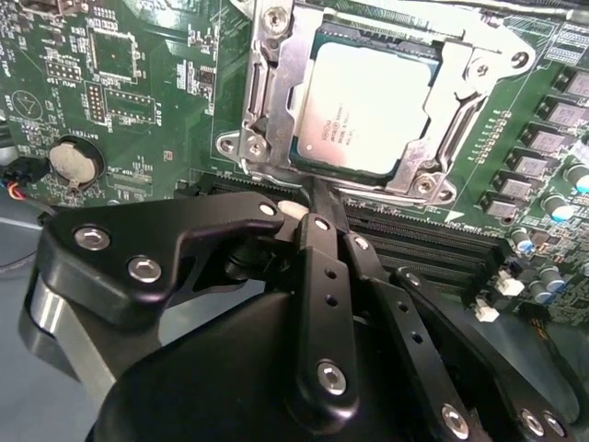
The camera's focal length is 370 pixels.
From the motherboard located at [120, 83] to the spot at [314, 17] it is 80 mm.
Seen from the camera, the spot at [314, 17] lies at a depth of 115 mm.
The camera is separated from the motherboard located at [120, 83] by 141 mm.
